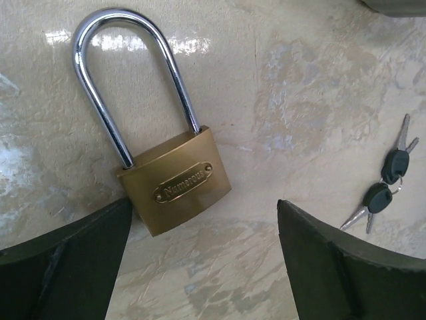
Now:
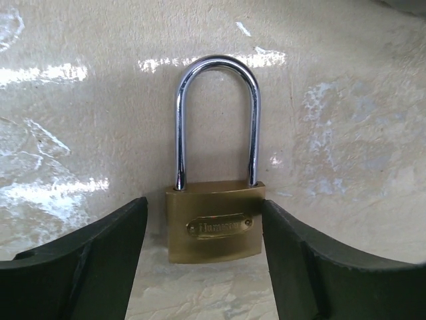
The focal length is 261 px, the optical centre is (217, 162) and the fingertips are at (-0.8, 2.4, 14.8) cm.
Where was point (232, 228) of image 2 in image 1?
[196, 180]
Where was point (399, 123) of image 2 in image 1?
[334, 89]
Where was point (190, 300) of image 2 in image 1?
[156, 260]
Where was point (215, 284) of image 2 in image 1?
[180, 241]
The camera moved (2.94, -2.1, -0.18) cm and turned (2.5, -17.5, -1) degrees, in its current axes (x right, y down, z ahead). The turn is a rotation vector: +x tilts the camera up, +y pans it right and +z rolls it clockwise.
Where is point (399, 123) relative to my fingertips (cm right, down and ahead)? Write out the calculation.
Same point in image 1: (334, 89)
Lens distortion: small
Without the rotation = (334, 89) rotated by (-2.5, 17.5, 1) degrees = (448, 90)
Shift in x = 448 - 399 = 49 px
Pixels from centre = 448 - 217 = 231 px
Depth = (focal length × move right - pixels from centre × move ahead) / shift = (261 × 2.94 - 231 × (-0.18)) / 49 = (767.34 - (-41.58)) / 49 = 808.92 / 49 = 16.5 cm
Right of the camera ≈ 11.7 cm
Down from the camera ≈ -2.5 cm
Offset = (right, down, depth) - fingertips = (11.7, -2.5, 16.5) - (-0.8, 2.4, 14.8) = (12.5, -4.9, 1.7) cm
Between the fingers? no
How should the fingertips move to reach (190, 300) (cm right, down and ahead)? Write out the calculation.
Same point in image 1: (156, 260)
Lens distortion: small
Without the rotation = (156, 260) rotated by (-2.5, 17.5, 1) degrees = (235, 270)
Shift in x = 235 - 190 = 45 px
Pixels from centre = 235 - 217 = 18 px
Depth = (focal length × move right - pixels from centre × move ahead) / shift = (261 × 2.94 - 18 × (-0.18)) / 45 = (767.34 - (-3.24)) / 45 = 770.58 / 45 = 17.1 cm
Right of the camera ≈ -1.8 cm
Down from the camera ≈ 9.2 cm
Offset = (right, down, depth) - fingertips = (-1.8, 9.2, 17.1) - (-0.8, 2.4, 14.8) = (-1.0, 6.8, 2.3) cm
Between the fingers? no
